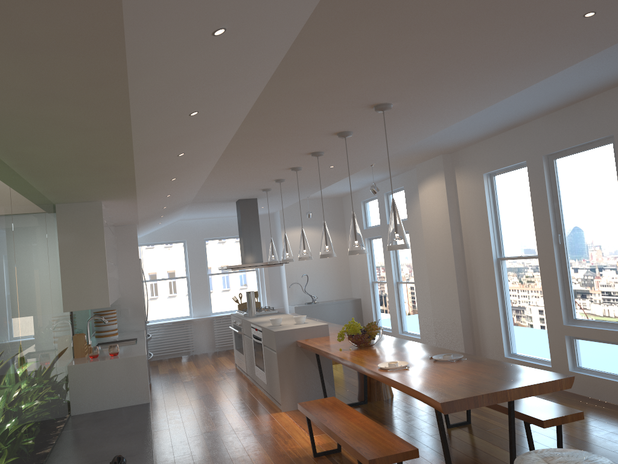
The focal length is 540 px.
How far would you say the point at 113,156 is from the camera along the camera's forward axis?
3.24m

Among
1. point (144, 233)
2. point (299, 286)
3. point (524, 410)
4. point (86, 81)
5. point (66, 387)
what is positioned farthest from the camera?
point (299, 286)

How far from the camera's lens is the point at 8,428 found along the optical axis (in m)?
2.73

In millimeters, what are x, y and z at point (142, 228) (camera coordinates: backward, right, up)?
(-8334, -2589, 52)

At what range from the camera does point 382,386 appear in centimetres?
561

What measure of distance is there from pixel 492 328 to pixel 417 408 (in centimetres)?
169

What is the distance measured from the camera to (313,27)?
232cm

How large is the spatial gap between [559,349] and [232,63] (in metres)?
4.51

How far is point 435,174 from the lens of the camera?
23.0 feet

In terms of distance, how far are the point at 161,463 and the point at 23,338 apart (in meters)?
1.78

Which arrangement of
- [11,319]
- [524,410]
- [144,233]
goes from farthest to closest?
[144,233] → [524,410] → [11,319]

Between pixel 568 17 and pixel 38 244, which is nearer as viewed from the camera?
pixel 568 17

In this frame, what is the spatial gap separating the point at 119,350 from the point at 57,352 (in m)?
1.14

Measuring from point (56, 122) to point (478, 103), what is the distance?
9.11 feet

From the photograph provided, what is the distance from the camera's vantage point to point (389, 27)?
7.89ft

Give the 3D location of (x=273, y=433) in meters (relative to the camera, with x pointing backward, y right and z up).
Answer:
(-4.86, -0.32, -1.83)

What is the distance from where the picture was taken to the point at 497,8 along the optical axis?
2323mm

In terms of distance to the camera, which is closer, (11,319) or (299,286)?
(11,319)

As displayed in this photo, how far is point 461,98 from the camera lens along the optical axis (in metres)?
3.68

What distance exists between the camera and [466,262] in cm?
671

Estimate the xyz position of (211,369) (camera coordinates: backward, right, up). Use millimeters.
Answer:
(-8347, -1520, -2141)

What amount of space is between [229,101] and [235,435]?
3235 mm

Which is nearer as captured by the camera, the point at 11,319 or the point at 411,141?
the point at 11,319
